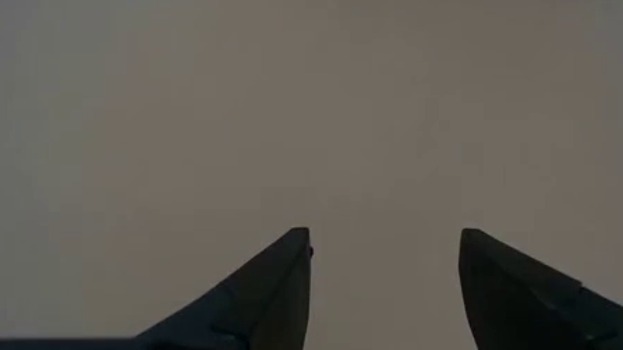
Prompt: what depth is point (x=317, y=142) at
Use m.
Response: About 0.264 m.

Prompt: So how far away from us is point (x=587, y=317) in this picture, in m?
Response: The depth is 0.062 m.

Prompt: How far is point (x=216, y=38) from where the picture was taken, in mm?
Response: I'd say 277 mm.

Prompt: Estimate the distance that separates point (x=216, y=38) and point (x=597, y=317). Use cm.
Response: Approximately 25.8 cm.

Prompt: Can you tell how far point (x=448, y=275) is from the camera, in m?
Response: Somewhere near 0.249 m.

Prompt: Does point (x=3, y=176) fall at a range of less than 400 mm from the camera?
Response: yes

